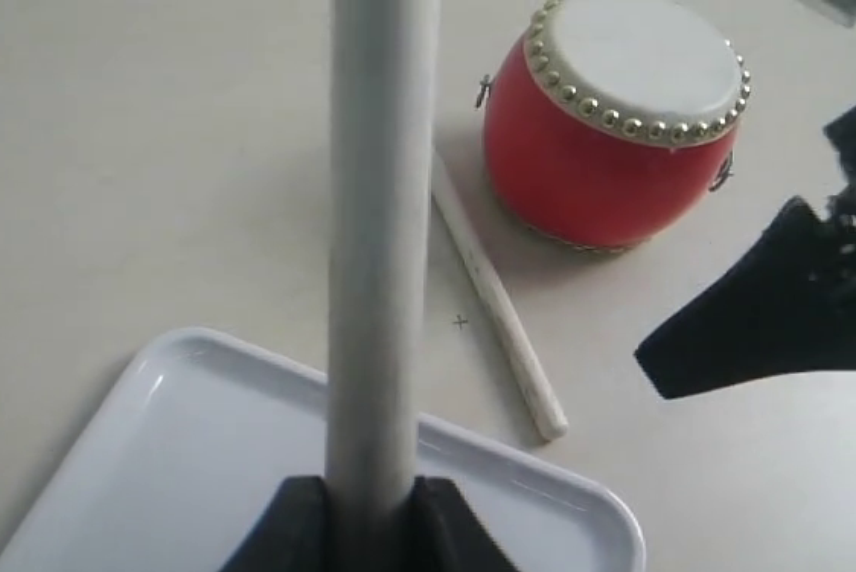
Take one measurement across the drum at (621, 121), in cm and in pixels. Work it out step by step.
True span ≈ 13.4 cm
Endpoints: (494, 79), (728, 157)
Apparent span = √((728 - 494)² + (157 - 79)²) = 247 px
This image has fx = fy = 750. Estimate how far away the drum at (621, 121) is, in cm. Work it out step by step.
Depth = focal length · true span / apparent span = 750 · 13.4 / 247 = 40.7 cm
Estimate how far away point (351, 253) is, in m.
0.098
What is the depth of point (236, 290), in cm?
41.3
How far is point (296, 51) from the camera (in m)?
0.528
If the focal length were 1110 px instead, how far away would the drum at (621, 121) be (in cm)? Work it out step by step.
Depth = focal length · true span / apparent span = 1110 · 13.4 / 247 = 60.2 cm
